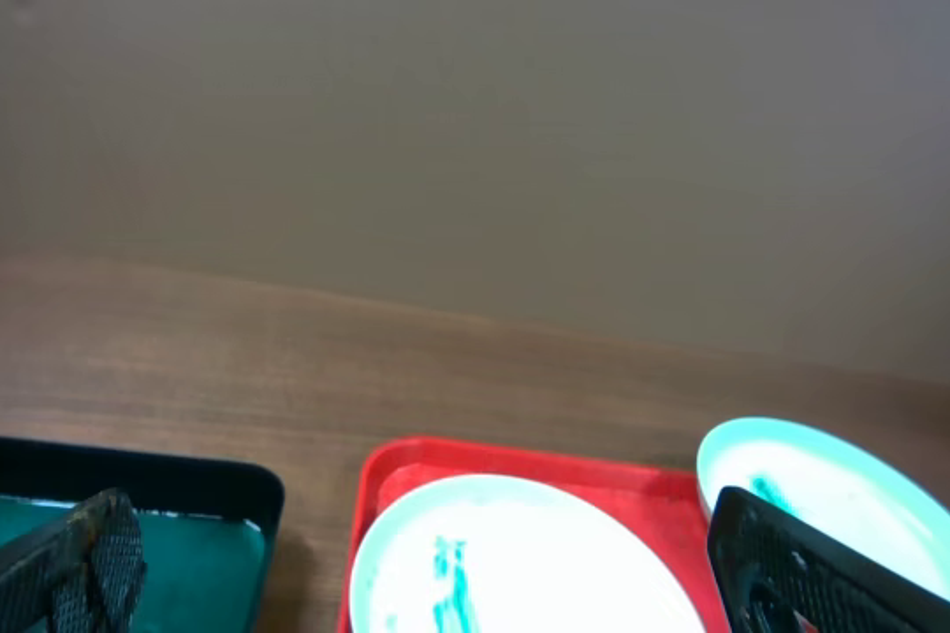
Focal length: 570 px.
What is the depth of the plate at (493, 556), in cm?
33.8
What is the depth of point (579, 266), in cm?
62.4
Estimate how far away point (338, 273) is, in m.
0.624
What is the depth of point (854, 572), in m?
0.066
